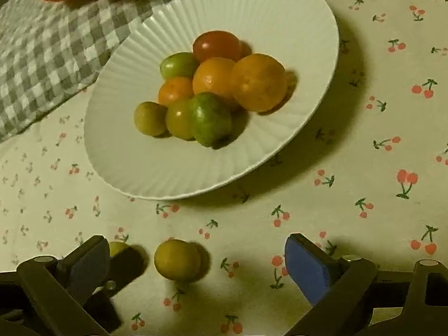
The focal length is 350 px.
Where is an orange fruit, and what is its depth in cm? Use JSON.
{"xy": [259, 79], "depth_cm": 20.6}
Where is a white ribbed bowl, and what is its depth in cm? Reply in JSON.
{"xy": [285, 21], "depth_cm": 25.0}
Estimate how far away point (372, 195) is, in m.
0.180
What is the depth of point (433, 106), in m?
0.183
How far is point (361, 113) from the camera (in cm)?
21.0
